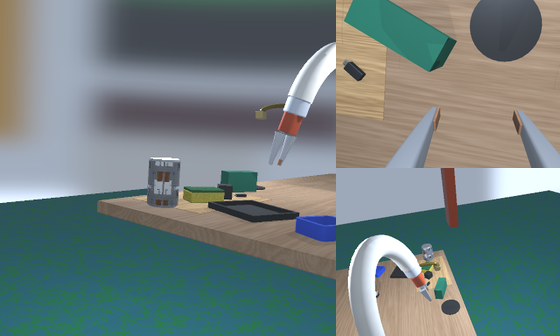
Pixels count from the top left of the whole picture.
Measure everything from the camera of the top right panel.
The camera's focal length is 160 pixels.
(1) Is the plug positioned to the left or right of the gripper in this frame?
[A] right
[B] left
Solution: B
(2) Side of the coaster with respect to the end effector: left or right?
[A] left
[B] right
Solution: B
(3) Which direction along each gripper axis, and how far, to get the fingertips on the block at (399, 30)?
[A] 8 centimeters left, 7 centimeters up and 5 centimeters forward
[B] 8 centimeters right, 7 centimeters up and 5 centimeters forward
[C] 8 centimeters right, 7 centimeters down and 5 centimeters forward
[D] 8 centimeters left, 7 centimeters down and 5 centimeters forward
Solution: A
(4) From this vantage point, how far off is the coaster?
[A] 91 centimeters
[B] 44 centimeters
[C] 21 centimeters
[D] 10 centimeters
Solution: C
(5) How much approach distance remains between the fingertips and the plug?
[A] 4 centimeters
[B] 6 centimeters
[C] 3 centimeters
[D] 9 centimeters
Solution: D
